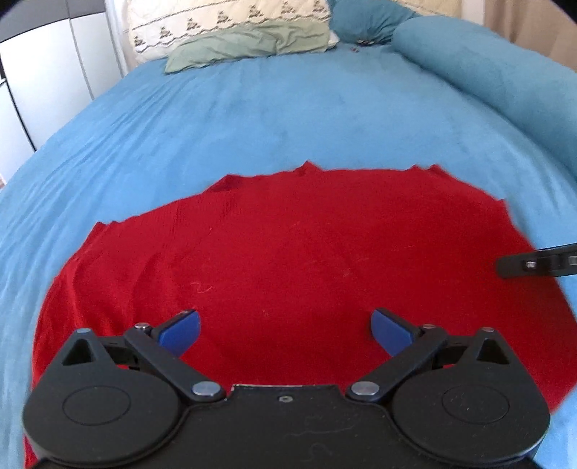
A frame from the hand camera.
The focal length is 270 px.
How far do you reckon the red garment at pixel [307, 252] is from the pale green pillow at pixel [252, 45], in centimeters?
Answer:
Around 93.3 cm
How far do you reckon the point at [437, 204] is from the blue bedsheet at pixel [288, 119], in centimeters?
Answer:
Around 24.5 cm
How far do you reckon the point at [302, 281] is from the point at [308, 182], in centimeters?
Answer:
Around 11.3 cm
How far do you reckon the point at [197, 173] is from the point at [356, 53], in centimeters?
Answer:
Around 79.9 cm
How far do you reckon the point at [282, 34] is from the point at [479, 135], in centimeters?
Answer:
Around 79.7 cm
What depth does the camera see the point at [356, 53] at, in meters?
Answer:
Around 0.706 m
